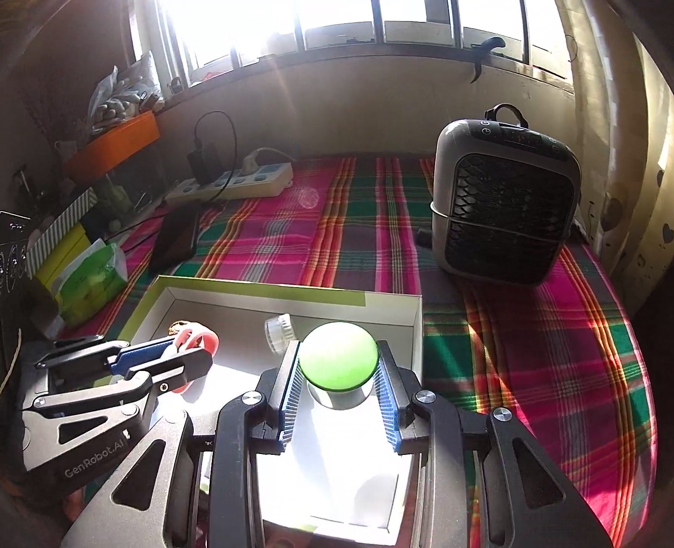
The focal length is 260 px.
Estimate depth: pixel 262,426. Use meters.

The depth is 0.070 m.

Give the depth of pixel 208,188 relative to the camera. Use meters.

I'd estimate 0.386 m.

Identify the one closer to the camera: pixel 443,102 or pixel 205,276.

Pixel 205,276.

